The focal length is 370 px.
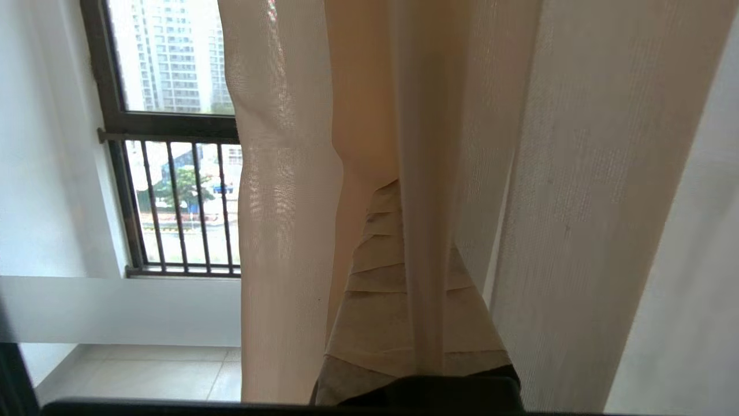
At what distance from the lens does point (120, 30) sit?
5.240 feet

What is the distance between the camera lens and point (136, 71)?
166.1cm

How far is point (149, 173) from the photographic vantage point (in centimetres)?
178.8

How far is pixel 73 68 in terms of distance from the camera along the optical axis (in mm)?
1561

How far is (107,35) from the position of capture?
160.8 centimetres

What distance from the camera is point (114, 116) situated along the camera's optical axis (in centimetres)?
171.9

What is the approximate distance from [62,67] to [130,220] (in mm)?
728

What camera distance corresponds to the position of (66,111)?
1.585 metres

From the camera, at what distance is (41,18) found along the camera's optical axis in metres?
1.465

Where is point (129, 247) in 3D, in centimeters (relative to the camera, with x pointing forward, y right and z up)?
(190.8, -125.2, -15.5)

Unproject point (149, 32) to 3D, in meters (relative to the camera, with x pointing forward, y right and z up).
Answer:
(1.606, -0.978, 0.810)

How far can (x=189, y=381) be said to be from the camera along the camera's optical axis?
1.584m

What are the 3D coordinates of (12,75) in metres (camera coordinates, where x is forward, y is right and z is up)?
(1.422, -1.390, 0.550)
